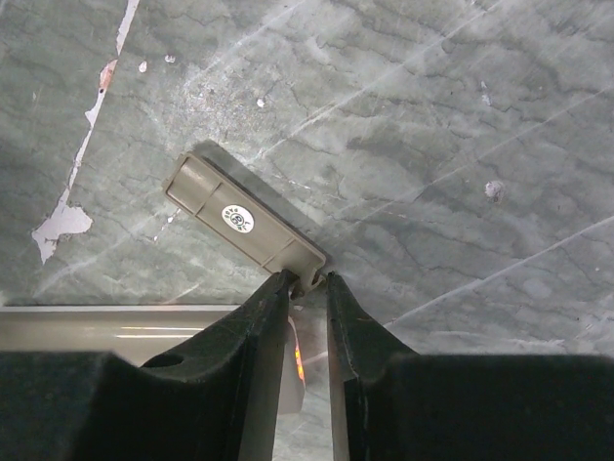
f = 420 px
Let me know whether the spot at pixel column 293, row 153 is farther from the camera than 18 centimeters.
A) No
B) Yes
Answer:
A
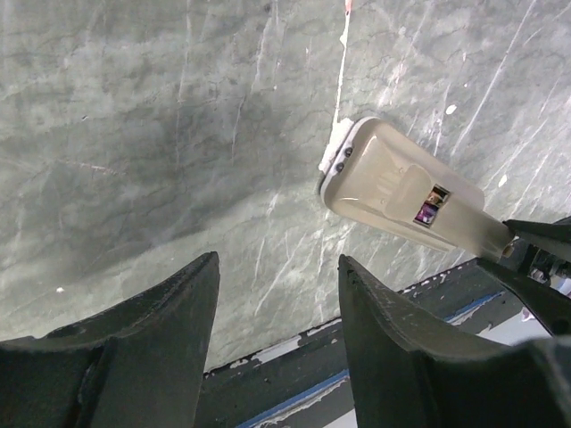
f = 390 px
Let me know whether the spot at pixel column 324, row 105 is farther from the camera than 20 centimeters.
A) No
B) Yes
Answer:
A
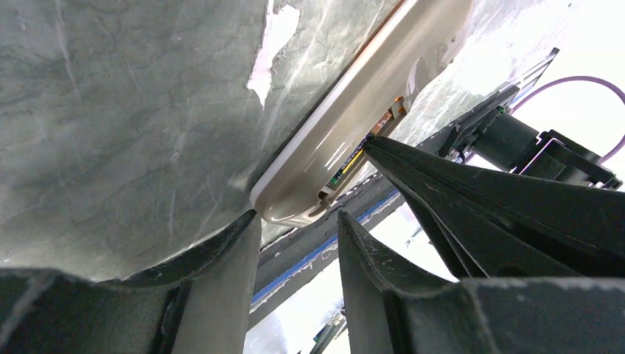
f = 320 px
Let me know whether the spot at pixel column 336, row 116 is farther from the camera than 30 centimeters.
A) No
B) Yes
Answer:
A
